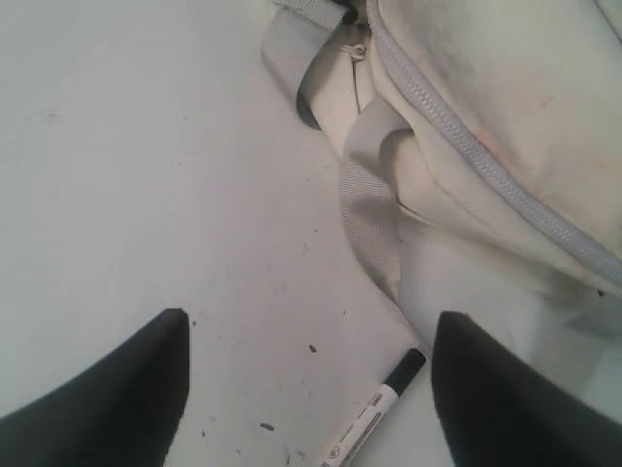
lateral correction for the grubby cream duffel bag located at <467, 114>: right 4 inches
jaws-to-zip located at <406, 77> translation: right 2 inches; up 2 inches; forward 9 inches
the grubby cream duffel bag z-depth: 13 inches
distance camera to the grey strap located at <303, 24>: 14 inches
end effector aim correction toward the grey strap located at <303, 24>: left 0 inches; up 3 inches
